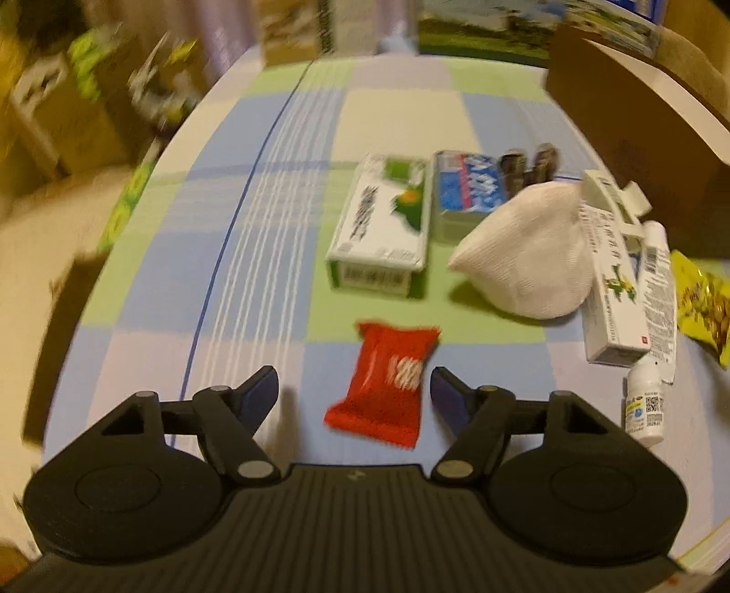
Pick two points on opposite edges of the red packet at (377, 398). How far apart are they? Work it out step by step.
Real span ≈ 6.2 cm
Opposite edges: (369, 438), (392, 325)
Span in the image = sqrt((392 - 369)^2 + (438 - 325)^2) = 115 px
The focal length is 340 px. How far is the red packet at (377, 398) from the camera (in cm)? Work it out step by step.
Distance = focal length * real span / span in the image = 340 * 6.2 / 115 = 18.3 cm
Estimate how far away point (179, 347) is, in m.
0.20
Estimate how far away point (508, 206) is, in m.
0.16
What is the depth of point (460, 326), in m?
0.20
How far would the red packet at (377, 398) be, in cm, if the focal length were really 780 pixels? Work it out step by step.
Distance = focal length * real span / span in the image = 780 * 6.2 / 115 = 42.1 cm
